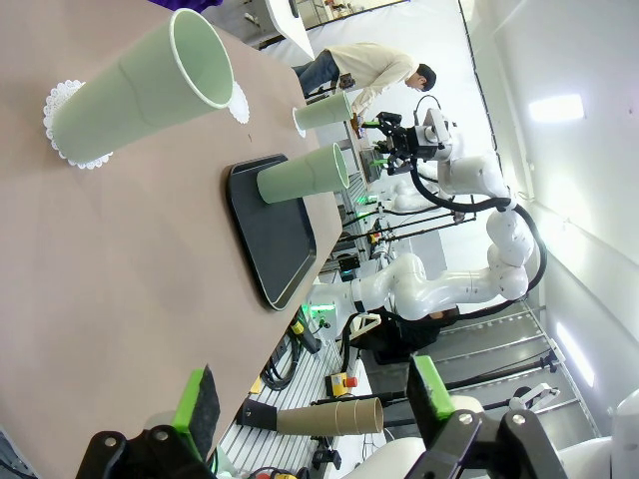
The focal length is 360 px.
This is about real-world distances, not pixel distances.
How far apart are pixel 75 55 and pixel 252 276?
41.4 cm

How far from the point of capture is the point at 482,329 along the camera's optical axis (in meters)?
4.255

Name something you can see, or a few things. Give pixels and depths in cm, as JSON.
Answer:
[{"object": "coaster", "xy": [58, 98], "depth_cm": 26.1}, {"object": "cup", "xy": [140, 90], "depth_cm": 21.8}]

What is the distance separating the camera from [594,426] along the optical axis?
275.7 cm

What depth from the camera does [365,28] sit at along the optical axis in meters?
3.146

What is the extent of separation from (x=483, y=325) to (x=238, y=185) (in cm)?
450.8

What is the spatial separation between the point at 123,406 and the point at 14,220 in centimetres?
18.9

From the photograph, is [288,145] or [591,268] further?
[591,268]

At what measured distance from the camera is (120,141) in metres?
0.267

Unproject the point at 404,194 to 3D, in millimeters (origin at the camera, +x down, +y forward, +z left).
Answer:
(-414, 2919, -718)

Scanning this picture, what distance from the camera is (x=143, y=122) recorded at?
0.245 m

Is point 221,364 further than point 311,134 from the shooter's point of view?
No

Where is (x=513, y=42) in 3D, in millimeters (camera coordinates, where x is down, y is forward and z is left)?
(-2184, 3077, -2117)

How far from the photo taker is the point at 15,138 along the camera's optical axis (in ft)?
0.701

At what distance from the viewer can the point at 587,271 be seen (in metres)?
2.917

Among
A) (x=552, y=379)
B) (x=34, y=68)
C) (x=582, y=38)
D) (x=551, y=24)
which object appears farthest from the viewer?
(x=552, y=379)

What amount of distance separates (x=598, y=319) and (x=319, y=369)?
129.78 inches

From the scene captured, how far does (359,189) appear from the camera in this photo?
3.011m
